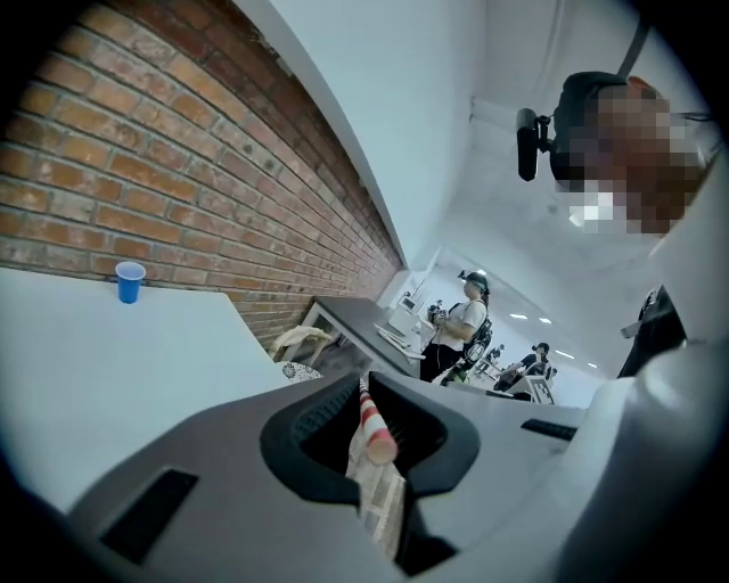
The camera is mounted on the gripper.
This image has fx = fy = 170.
Q1. the depth at point (335, 238)?
A1. 1009 millimetres

Q2. Measure the straight-line distance from point (387, 351) to point (335, 238).
A2. 791 millimetres

Q3. How far is point (387, 351) from me, looking through this camera?
A3. 1101 millimetres

Q4. Using depth, how far is point (219, 314) from point (207, 292)?
A4. 126 millimetres

